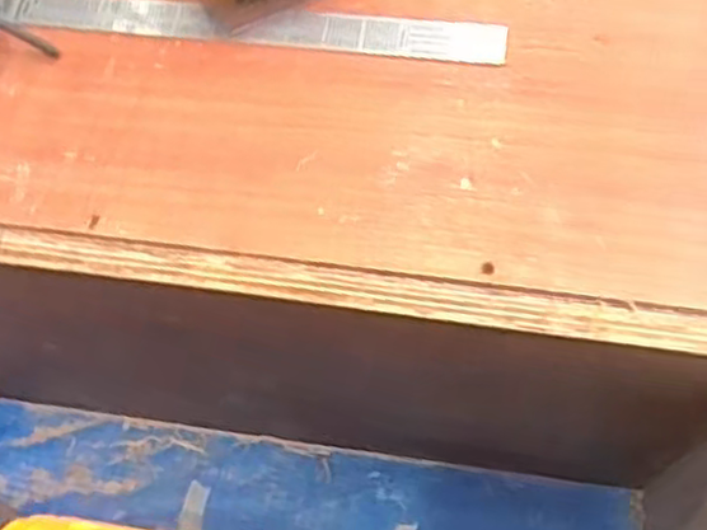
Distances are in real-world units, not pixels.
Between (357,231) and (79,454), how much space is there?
0.425m

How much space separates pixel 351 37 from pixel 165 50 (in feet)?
0.365

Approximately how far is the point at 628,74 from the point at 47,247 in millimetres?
337

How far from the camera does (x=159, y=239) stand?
1.542 ft

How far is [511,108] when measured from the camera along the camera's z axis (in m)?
0.487

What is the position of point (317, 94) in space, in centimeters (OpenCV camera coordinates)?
(-2.1, -9.9, 50.2)

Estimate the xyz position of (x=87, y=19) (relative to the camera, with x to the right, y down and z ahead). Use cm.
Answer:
(-16.0, -14.8, 53.1)

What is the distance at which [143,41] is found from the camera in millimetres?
525

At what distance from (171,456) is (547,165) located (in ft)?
1.467

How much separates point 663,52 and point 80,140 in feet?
1.110

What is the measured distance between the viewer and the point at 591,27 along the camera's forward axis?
503 mm

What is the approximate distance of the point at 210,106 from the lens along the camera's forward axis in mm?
505

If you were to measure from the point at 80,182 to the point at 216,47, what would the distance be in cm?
11.4

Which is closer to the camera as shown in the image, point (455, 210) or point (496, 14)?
point (455, 210)

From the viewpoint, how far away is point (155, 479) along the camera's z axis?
752 mm

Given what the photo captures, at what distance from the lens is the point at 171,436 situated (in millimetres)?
762

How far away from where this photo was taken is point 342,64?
1.673 feet

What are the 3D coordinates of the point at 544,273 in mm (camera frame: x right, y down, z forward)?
(100, 5, 444)

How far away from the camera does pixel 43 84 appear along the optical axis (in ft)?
1.693
